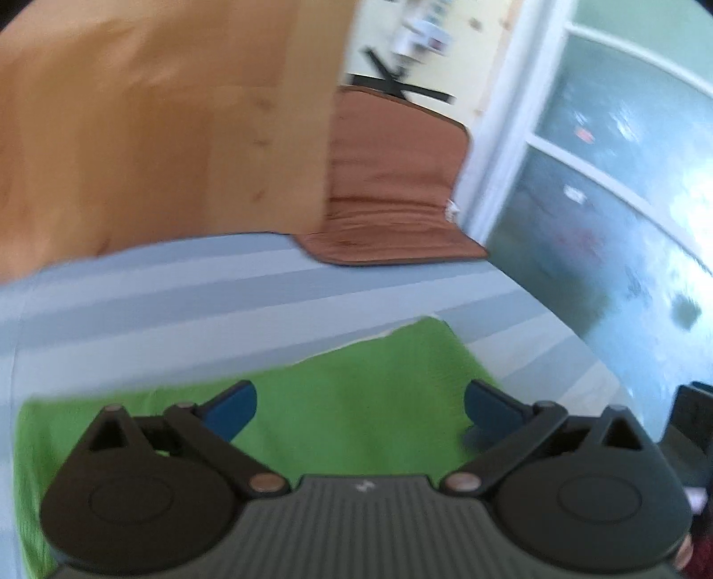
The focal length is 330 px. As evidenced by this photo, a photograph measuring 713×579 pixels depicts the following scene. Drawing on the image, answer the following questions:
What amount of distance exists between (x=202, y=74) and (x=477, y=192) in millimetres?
589

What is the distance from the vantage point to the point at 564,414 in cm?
7.9

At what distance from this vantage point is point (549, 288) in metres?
0.592

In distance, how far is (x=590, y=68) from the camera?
0.387 m

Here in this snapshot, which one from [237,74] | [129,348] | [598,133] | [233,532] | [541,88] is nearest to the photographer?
[233,532]

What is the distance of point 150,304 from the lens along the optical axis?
1.013ft

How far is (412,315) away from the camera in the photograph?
1.310 feet

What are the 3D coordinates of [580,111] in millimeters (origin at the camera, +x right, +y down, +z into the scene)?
(404, -361, 440)

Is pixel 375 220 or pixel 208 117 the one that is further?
pixel 375 220

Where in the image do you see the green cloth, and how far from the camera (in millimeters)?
(357,379), 263 millimeters

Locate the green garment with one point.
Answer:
(348, 401)

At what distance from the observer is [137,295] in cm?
31.4

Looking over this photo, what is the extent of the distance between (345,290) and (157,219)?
28.3 cm

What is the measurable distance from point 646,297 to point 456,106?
20.26 inches

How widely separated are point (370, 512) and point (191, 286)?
366mm

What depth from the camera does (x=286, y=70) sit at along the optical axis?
14.03 inches

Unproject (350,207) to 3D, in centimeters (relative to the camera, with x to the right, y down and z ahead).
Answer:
(-2.3, -16.7, 55.2)

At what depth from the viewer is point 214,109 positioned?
13.47 inches

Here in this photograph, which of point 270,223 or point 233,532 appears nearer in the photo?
point 233,532

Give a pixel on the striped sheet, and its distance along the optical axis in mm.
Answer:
[178, 294], 334 mm

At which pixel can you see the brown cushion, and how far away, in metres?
[391, 178], 0.566 metres
